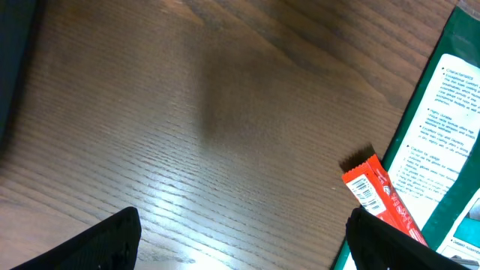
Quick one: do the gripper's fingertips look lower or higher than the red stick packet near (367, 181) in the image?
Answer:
lower
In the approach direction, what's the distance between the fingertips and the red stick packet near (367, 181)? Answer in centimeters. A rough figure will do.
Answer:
8
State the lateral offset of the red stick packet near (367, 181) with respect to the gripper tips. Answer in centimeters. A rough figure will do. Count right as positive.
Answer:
10
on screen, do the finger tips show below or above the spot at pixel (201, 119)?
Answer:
below
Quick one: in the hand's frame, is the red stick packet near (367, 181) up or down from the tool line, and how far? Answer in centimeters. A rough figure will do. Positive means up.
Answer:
-4
